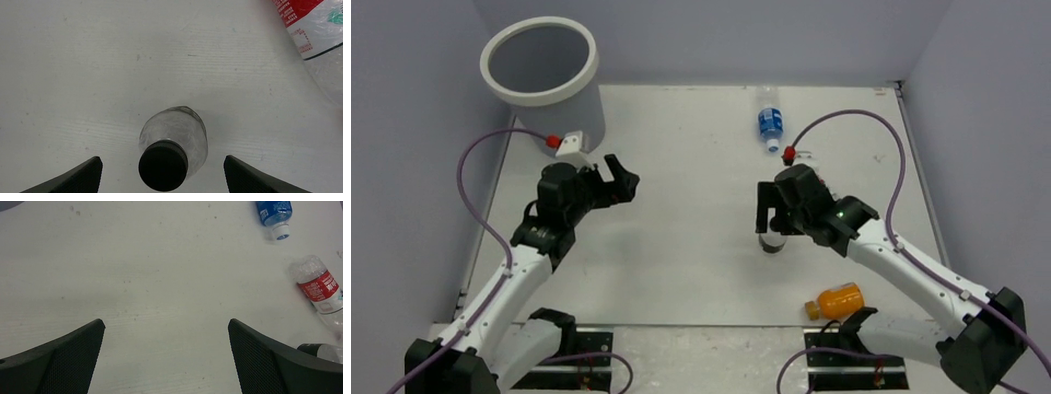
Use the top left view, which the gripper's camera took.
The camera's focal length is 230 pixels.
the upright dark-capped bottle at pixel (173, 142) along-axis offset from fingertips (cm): 0.9
